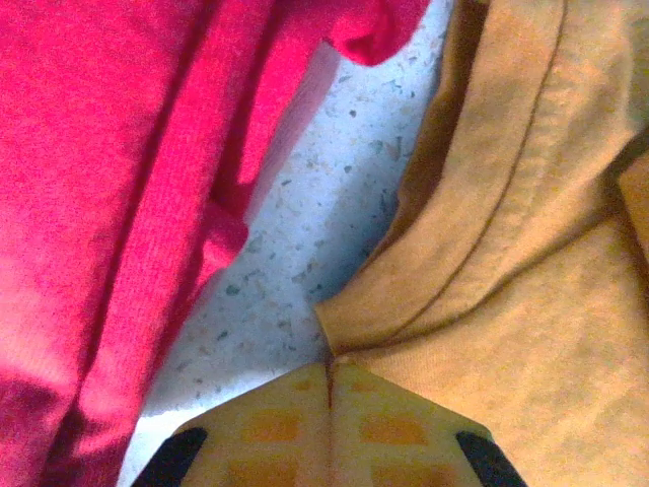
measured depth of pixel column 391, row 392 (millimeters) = 75
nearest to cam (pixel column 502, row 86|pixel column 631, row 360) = pixel column 502, row 86
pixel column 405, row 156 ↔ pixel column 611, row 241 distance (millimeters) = 71
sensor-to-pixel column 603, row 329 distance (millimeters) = 122
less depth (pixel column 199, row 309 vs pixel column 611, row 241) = pixel column 199, row 309
